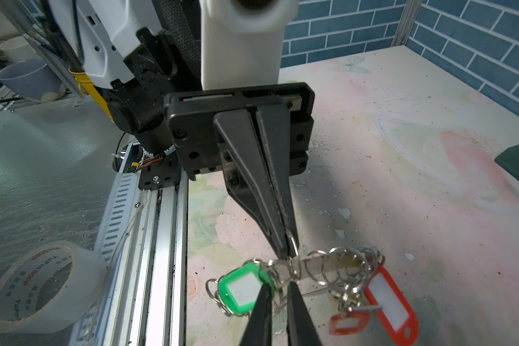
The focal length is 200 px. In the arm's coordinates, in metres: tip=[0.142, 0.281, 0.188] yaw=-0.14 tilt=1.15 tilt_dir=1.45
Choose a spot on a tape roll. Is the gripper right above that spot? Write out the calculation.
Tape roll: pixel (80, 281)
Going straight down, the gripper lands at: (281, 326)
Gap right in the image ~ -0.242 m
Gap up in the image ~ 0.043 m
Image right, in the arm's axes = (cos(yaw), sin(yaw)) = (cos(-0.14), sin(-0.14)) = (0.990, -0.140)
Image up, in the arm's axes = (-sin(yaw), cos(yaw)) = (0.140, 0.990)
Move = gap right * image right + gap up * image up = -0.242 * (0.990, -0.140) + 0.043 * (0.140, 0.990) = (-0.234, 0.076) m
Goal = tip + move = (0.142, 0.281) + (-0.234, 0.076) = (-0.092, 0.357) m
Length of the move = sqrt((-0.234)**2 + 0.076**2) = 0.246 m
Lined up (within 0.02 m)? 0.246 >= 0.02, so no
